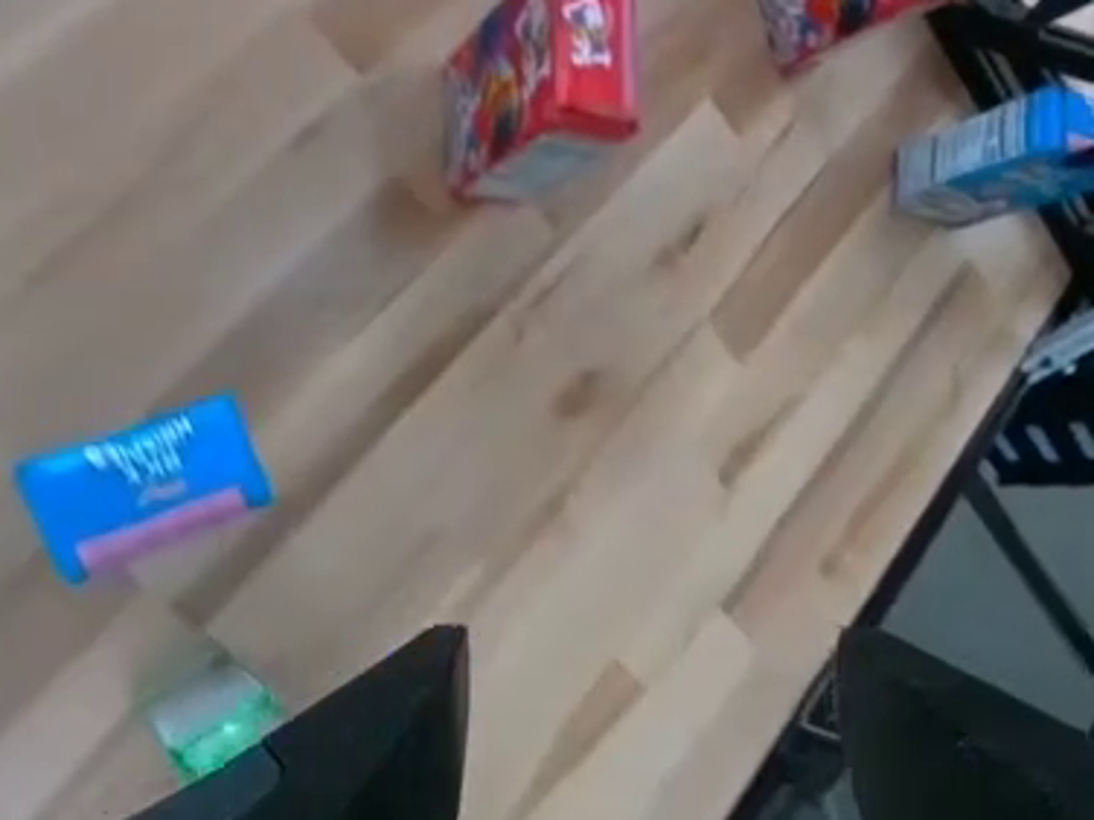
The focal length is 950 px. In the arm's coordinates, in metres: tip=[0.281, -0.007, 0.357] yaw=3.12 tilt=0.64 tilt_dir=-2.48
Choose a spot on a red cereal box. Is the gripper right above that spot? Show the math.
Red cereal box: at (545, 68)
Going straight down, the gripper lands at: (201, 576)
Error right in the image ≈ 0.117 m
Error up in the image ≈ 0.216 m
Image right, in the arm's axes = (cos(yaw), sin(yaw)) = (cos(3.12), sin(3.12)) = (-1.000, 0.022)
Image up, in the arm's axes = (-sin(yaw), cos(yaw)) = (-0.022, -1.000)
Move = error right × image right + error up × image up = 0.117 × (-1.000, 0.022) + 0.216 × (-0.022, -1.000) = (-0.122, -0.213) m
New position = tip + move = (0.281, -0.007) + (-0.122, -0.213) = (0.159, -0.220) m
Distance to move = √((-0.122)² + (-0.213)²) = 0.245 m
Lined up (within 0.02 m)? 0.245 ≥ 0.02, so no
